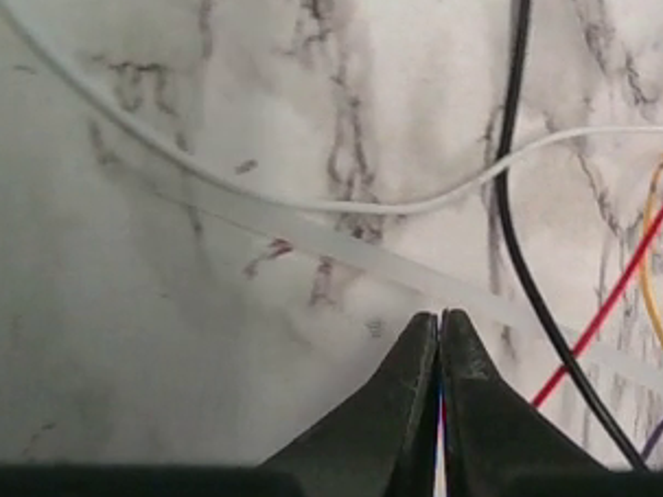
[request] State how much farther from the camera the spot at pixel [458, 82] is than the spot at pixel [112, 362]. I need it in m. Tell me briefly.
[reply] Approximately 0.041 m.
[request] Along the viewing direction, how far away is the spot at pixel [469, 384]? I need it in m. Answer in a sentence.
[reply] The camera is 0.106 m from the spot at pixel [469, 384].
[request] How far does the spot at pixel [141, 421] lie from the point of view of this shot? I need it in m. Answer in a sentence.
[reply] It's about 0.133 m away.
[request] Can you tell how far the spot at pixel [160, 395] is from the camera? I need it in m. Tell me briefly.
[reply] About 0.135 m.
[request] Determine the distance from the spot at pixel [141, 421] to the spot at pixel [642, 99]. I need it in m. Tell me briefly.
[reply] About 0.151 m, straight-line.
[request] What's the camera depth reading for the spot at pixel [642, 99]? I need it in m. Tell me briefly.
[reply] 0.215 m or so.
